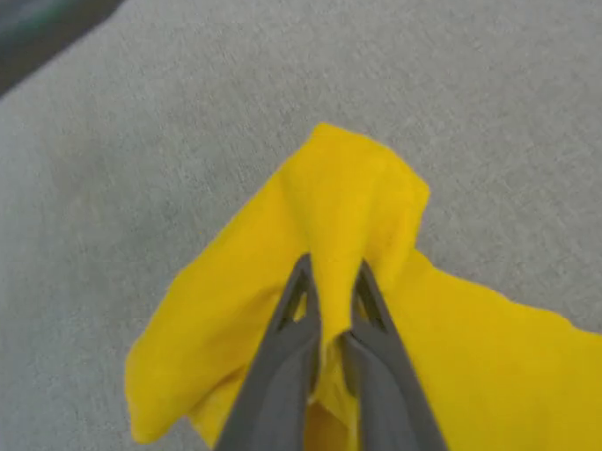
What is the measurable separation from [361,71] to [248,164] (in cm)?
6.5

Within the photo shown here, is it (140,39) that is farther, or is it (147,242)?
(140,39)

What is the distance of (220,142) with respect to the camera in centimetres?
19.3

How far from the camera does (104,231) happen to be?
0.191 meters

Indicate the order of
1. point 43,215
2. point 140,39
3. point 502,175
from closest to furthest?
point 502,175 < point 43,215 < point 140,39

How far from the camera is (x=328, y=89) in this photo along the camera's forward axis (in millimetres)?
190

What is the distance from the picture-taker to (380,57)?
191 millimetres

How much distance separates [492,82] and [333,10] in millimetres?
85

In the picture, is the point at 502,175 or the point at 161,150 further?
the point at 161,150

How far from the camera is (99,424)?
6.24 inches

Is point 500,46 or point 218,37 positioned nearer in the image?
point 500,46

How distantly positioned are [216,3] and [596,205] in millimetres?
205

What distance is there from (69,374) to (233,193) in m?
0.095

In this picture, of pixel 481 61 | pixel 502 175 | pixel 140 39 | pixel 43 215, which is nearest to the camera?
pixel 502 175

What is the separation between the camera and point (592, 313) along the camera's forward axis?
132 millimetres

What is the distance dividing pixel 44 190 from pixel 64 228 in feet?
0.091

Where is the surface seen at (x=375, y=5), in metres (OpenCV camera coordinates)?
(0.036, -0.105, 0.205)

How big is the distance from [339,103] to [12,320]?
168 mm

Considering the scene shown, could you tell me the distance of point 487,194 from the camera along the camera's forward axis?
6.10 inches

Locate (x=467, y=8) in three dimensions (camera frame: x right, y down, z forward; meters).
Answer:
(0.076, -0.099, 0.193)

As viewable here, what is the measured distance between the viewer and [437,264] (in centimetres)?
15.0

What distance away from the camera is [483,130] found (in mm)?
166

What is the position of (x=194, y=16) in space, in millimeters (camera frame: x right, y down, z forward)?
(-57, -112, 234)
